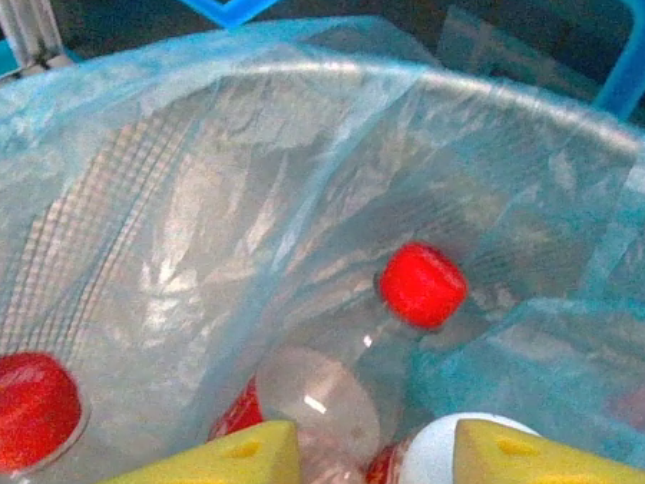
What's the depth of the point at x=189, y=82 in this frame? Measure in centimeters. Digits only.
15.3
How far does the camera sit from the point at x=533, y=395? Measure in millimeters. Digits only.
169
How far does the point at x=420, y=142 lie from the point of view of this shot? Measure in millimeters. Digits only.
173
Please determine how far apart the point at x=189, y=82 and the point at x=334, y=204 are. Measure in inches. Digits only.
2.3
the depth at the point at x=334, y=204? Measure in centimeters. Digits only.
18.3
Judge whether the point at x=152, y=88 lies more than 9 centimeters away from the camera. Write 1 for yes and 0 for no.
1
